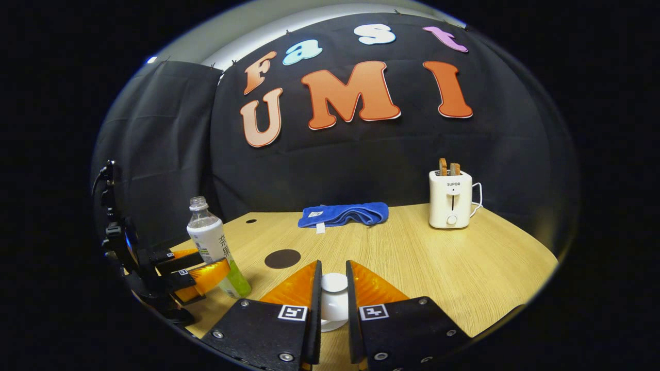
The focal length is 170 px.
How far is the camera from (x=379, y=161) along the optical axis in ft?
1.798

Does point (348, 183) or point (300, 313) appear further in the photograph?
point (348, 183)

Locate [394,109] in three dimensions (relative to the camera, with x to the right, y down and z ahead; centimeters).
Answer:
(21.7, -31.3, 47.4)

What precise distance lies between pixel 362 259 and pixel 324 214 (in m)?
0.313

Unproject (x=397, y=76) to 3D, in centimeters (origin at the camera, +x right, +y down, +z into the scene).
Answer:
(24.2, -47.4, 43.0)

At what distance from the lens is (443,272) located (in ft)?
0.648

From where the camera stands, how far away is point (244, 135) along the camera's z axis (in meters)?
0.735

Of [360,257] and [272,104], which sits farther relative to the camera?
[272,104]

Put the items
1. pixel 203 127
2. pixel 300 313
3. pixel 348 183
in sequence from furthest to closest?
1. pixel 203 127
2. pixel 348 183
3. pixel 300 313

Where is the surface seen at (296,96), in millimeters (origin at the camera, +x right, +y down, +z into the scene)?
(-152, -459, 598)

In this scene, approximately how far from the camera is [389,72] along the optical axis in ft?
1.434

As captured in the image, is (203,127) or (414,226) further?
(203,127)

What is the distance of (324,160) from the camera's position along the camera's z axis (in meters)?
0.620

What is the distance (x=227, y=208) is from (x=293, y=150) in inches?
25.38

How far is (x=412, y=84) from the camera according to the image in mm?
419

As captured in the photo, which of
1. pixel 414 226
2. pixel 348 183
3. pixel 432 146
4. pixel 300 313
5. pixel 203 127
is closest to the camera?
pixel 300 313

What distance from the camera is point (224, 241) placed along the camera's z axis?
0.191 metres

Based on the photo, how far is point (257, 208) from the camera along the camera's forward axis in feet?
2.630

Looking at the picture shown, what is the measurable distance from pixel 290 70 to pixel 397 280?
965 millimetres

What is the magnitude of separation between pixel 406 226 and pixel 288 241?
339 mm

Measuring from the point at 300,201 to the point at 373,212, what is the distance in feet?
1.110

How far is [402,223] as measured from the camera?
1.447 ft

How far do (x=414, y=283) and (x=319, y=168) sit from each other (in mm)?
541
